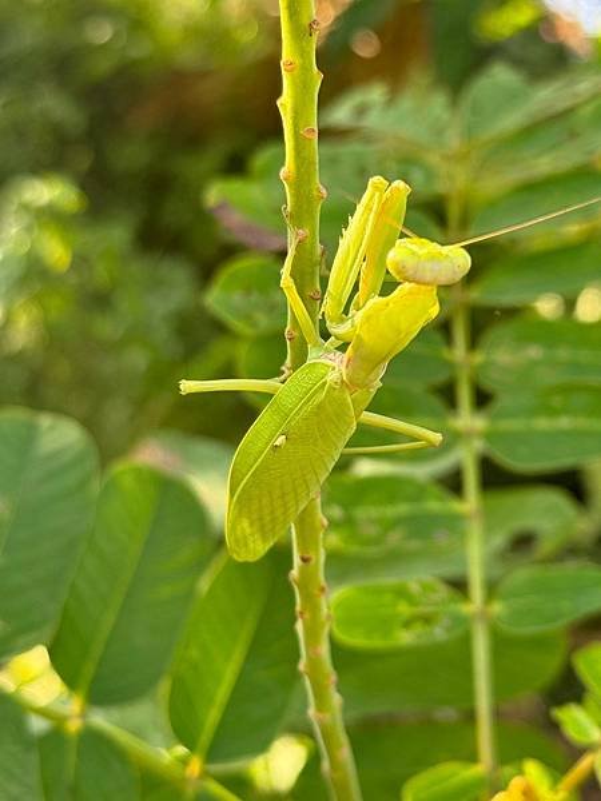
A gripper closing on the green plant stem at (474, 489) needs an opening of about 0.004m.
In this image, the depth of the green plant stem at (474, 489) is roughly 0.421m.
